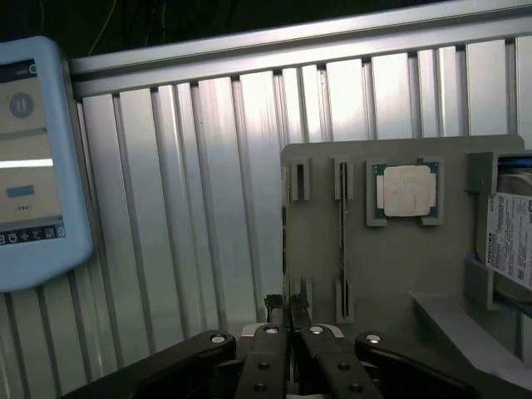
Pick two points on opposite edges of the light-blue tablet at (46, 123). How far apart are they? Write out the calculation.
Real size ~ 21.9 cm
Edges: (46, 38), (46, 279)
Size in pixels = 279 - 38 = 241 px
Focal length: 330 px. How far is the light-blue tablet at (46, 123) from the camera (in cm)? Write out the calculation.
Depth = focal length * real size / size in pixels = 330 * 21.9 / 241 = 30.0 cm
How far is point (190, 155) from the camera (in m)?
0.316
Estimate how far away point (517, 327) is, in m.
0.299
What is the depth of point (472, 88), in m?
0.282
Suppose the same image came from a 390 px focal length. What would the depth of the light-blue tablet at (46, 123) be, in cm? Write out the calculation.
Depth = focal length * real size / size in pixels = 390 * 21.9 / 241 = 35.4 cm
